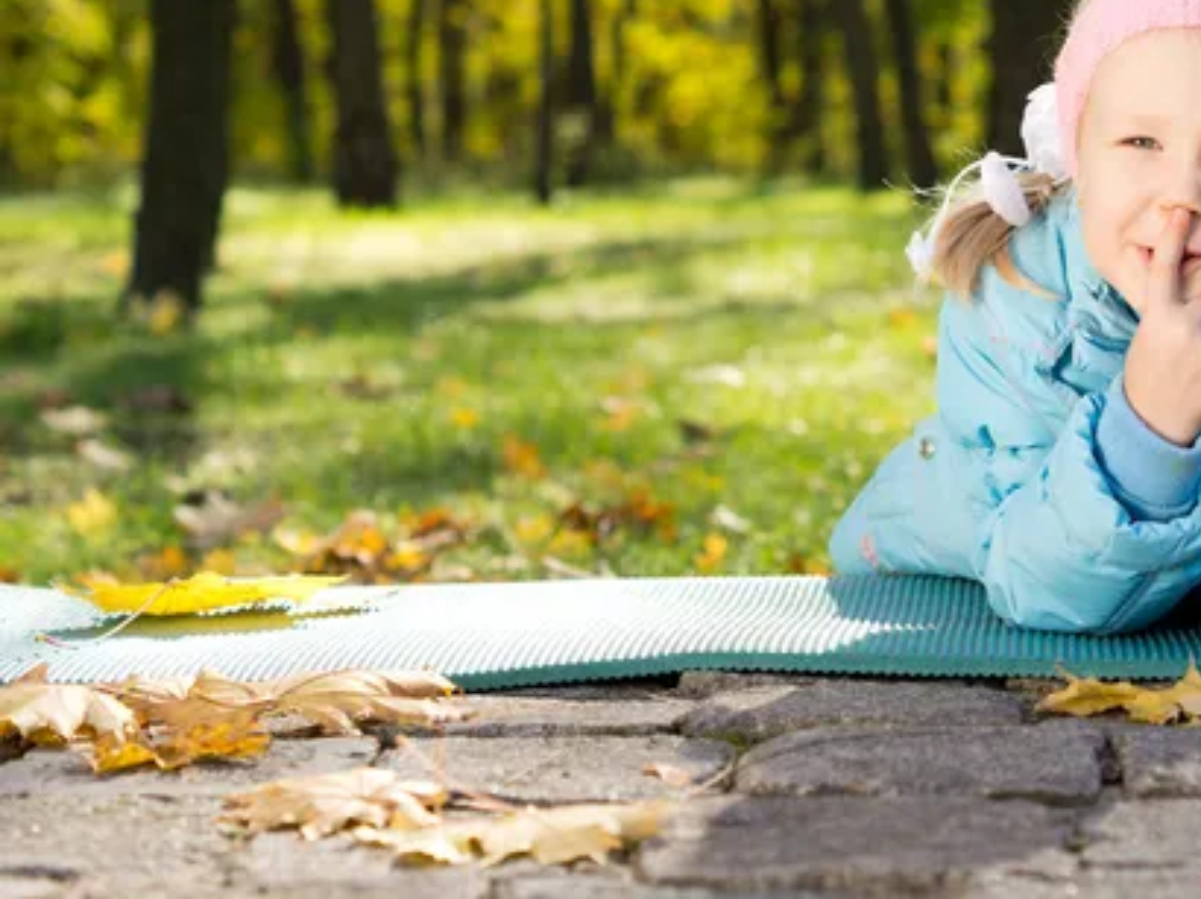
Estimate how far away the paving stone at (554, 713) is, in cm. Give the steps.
Opposite edges: (465, 711), (693, 708)
Real size ≈ 32.9 cm
Size in pixels = sqrt((693 - 465)^2 + (711 - 708)^2) = 228 px
Focal length ≈ 2230 px
Distance = focal length * real size / size in pixels = 2230 * 32.9 / 228 = 321.8 cm
